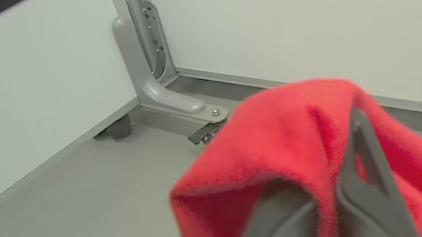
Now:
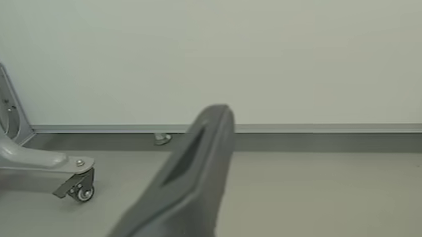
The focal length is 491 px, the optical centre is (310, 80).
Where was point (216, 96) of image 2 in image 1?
[361, 68]
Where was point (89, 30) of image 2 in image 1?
out of view
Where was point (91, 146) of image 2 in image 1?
[227, 95]
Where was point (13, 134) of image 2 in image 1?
[158, 74]
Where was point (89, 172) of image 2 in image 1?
[223, 122]
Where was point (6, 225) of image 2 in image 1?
[144, 160]
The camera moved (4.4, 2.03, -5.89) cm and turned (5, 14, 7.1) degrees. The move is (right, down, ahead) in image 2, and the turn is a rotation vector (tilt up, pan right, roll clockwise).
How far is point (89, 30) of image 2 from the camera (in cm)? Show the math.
Same point in image 1: out of view, so can't triangulate
Depth ≈ 91.9 cm
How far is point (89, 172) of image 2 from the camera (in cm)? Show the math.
Same point in image 1: (223, 122)
Lens distortion: small
Corrected for the turn = (223, 122) rotated by (-5, -14, -7.1) degrees = (99, 190)
Shift in y = 190 - 172 = 18 px
Pixels from centre = 190 - 80 = 110 px
Depth = (focal length × move down - pixels from centre × move ahead) / shift = (491 × 2.03 - 110 × (-5.89)) / 18 = (996.73 - (-647.9)) / 18 = 1644.63 / 18 = 91.4 cm
